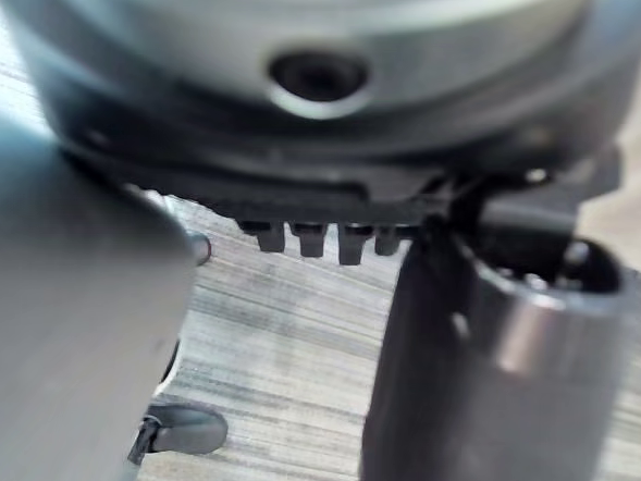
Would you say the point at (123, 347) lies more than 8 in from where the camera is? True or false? False.
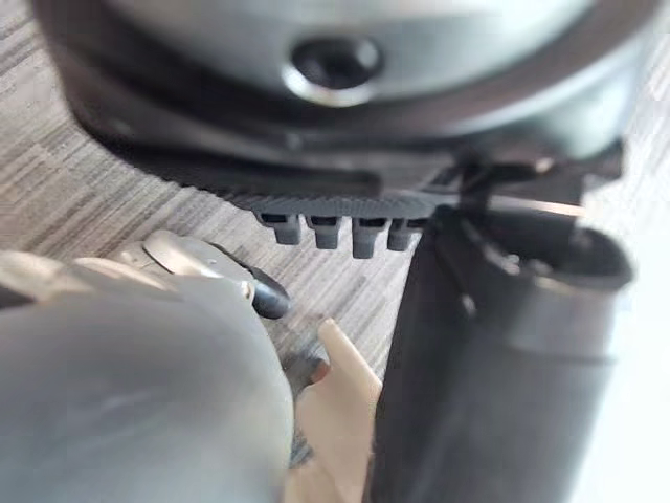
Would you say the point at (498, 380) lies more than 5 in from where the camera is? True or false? False.
